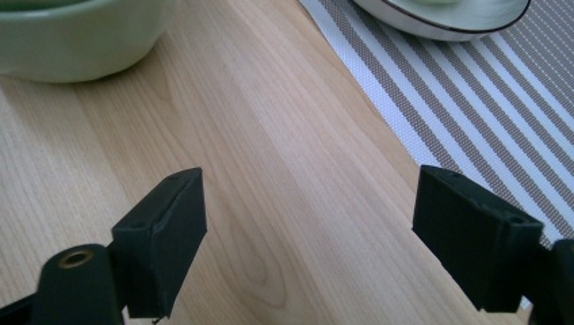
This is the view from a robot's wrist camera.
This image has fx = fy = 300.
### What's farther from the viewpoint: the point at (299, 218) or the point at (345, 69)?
The point at (345, 69)

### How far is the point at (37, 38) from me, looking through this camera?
97 millimetres

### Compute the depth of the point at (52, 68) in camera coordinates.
116 millimetres

